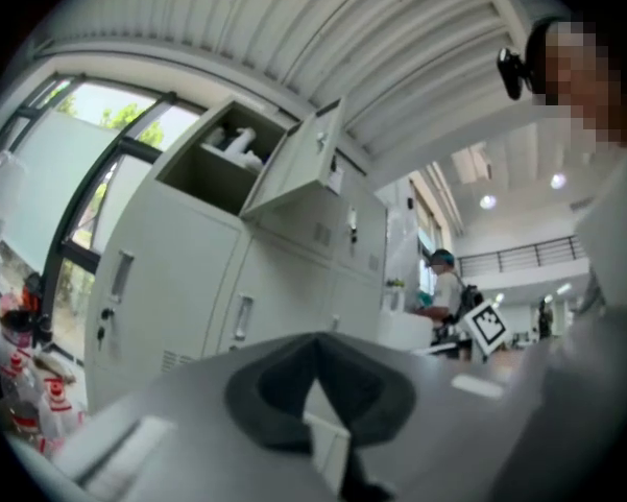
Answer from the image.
What's the camera's distance to the open top door near <296, 161>?
The distance from the camera to the open top door near <296, 161> is 13.2 in.
Taking 40 in as the threshold, is the spot at pixel <342, 129> beyond it from the camera?
Yes.
Seen from the camera, which is farther off, the spot at pixel <240, 136> or the spot at pixel <430, 170>?
Between the spot at pixel <240, 136> and the spot at pixel <430, 170>, the greater distance from the camera belongs to the spot at pixel <430, 170>.
What's the distance between the open top door near <296, 161> and the spot at pixel <173, 185>?
In the real scene, the open top door near <296, 161> and the spot at pixel <173, 185> are separated by 16.0 in, point to point.
